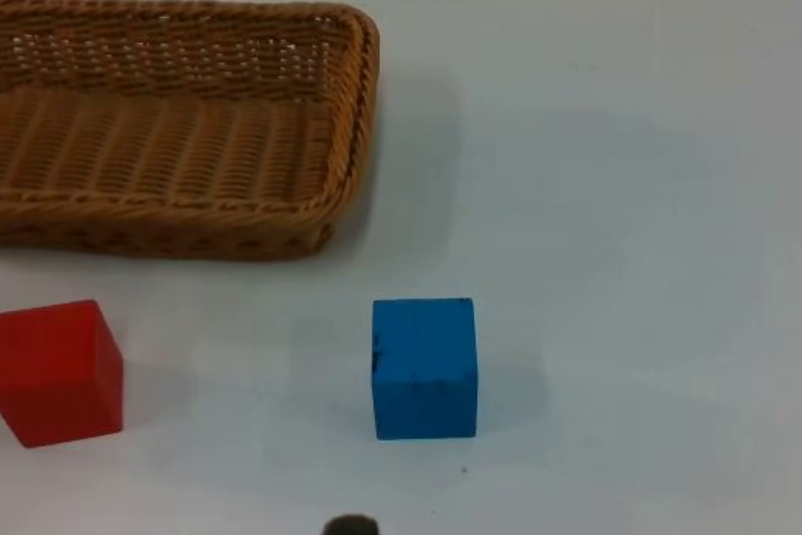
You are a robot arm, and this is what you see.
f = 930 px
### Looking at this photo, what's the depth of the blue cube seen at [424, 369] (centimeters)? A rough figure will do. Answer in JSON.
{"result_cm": 42}

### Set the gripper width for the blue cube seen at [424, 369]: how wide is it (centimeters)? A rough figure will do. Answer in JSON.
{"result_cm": 5}

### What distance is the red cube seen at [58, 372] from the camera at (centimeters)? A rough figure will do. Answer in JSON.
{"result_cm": 42}

